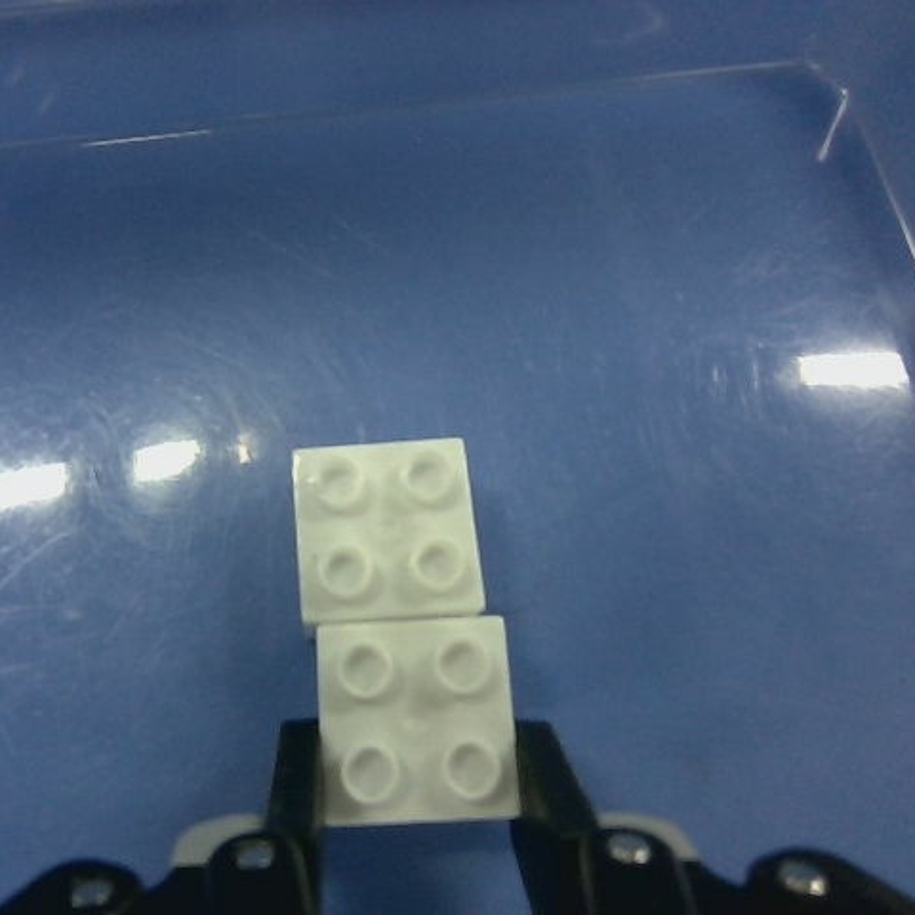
the block located at 412,694 span across:
3.1 cm
depth at the block located at 412,694:
14.3 cm
